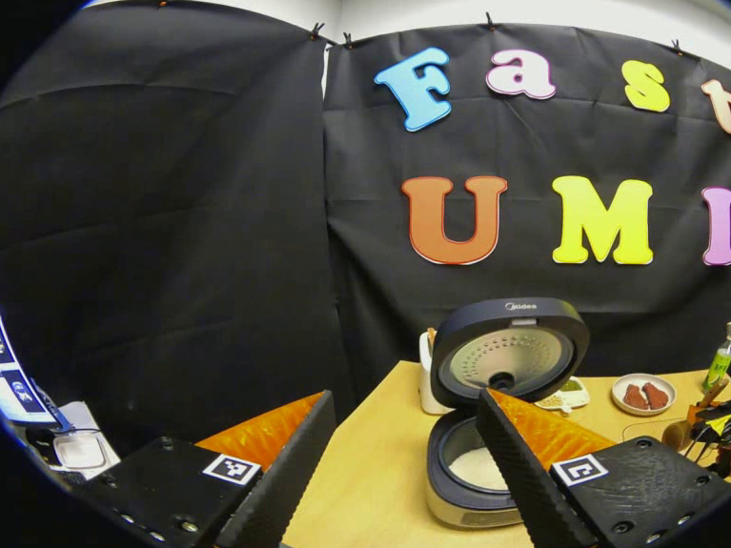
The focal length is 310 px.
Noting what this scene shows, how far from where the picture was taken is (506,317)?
0.310m

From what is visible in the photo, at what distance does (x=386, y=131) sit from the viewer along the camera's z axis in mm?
913

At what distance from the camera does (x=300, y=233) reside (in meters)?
0.921

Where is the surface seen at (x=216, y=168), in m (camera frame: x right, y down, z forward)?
(-0.395, -0.299, 0.677)

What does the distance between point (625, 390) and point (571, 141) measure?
0.829 meters

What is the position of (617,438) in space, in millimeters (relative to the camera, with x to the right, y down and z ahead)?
(482, 395, 365)

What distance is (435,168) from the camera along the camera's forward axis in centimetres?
87.5

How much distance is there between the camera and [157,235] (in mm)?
583

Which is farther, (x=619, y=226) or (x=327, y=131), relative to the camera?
(x=327, y=131)

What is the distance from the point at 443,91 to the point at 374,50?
369mm

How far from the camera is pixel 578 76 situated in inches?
23.11

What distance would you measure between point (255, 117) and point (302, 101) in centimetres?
20.9

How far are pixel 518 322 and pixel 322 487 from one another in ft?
1.512

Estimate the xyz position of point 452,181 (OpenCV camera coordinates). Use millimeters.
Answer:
(258, -322, 861)

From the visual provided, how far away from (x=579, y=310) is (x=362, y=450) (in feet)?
2.455

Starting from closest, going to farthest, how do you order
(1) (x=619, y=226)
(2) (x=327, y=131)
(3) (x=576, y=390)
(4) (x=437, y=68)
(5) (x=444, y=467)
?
(5) (x=444, y=467), (3) (x=576, y=390), (1) (x=619, y=226), (4) (x=437, y=68), (2) (x=327, y=131)

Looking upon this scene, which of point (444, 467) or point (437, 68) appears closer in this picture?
point (444, 467)

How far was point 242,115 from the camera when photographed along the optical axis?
69.5 cm

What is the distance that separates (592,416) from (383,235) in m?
0.837

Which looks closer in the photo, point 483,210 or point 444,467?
point 444,467

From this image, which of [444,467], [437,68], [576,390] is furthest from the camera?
[437,68]

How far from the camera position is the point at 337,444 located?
53.8cm

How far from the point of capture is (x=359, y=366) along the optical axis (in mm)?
1091
